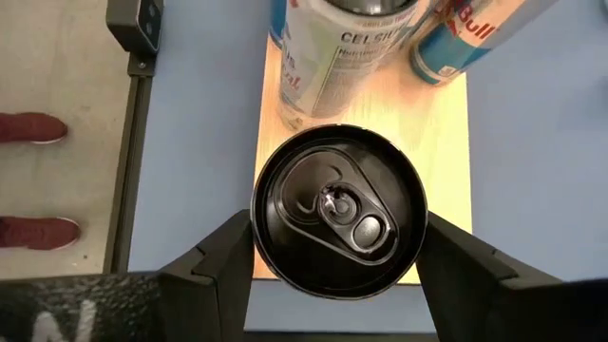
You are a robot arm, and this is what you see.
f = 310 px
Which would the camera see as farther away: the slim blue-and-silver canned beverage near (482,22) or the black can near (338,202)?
The slim blue-and-silver canned beverage.
